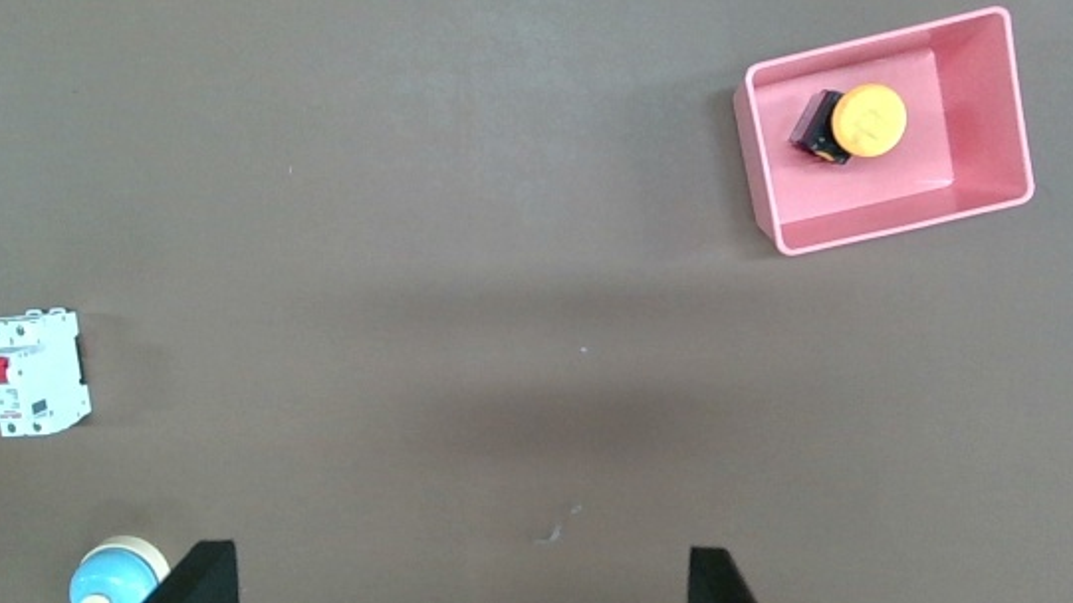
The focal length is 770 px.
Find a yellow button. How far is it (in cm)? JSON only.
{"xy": [869, 116], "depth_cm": 41.1}
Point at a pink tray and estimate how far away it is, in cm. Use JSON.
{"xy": [958, 163], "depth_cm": 48.3}
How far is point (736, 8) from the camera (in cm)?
48.3
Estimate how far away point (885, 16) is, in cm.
48.0
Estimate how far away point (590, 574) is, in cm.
54.3
